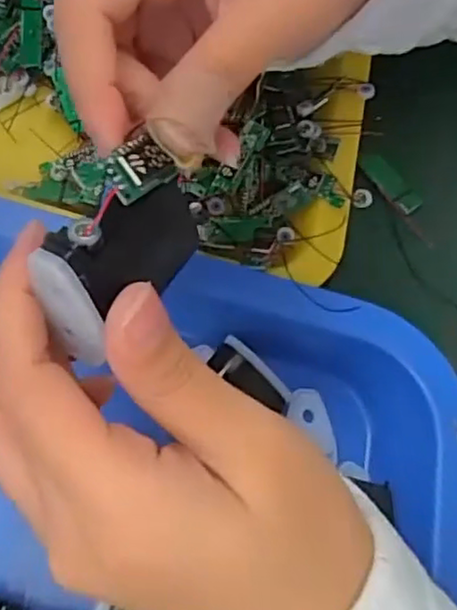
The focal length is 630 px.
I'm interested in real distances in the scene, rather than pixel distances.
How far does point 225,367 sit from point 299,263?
0.055 meters

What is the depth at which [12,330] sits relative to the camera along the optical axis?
14.6 cm

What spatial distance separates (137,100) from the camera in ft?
0.528

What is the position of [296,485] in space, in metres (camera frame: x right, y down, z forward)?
(0.014, 0.039, 0.164)

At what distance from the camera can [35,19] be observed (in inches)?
11.34

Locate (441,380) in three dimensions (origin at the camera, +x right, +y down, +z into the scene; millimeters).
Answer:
(82, 25, 283)

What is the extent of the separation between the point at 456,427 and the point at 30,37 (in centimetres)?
25.6

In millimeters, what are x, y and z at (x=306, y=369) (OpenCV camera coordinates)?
(32, 25, 306)

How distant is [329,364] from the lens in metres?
0.301

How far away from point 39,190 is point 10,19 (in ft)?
0.335

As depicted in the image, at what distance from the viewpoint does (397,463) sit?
0.946 feet

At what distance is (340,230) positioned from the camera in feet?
0.941

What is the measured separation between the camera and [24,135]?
0.298 meters

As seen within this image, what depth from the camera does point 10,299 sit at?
0.148 metres

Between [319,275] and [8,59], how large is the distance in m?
0.186

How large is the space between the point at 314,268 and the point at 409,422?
69mm

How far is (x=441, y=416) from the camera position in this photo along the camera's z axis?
0.917ft
